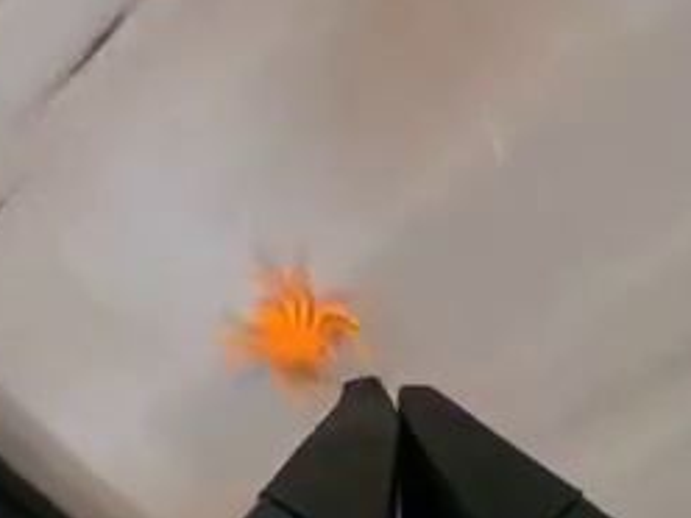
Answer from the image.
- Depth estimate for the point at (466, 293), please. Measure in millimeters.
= 189
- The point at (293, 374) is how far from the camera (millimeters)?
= 198
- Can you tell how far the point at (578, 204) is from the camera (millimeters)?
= 180
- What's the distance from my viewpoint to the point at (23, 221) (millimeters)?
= 186
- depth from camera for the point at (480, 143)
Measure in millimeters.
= 177
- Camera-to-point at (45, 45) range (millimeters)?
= 173
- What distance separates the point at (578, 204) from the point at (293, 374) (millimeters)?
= 70
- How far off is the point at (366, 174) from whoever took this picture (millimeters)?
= 180
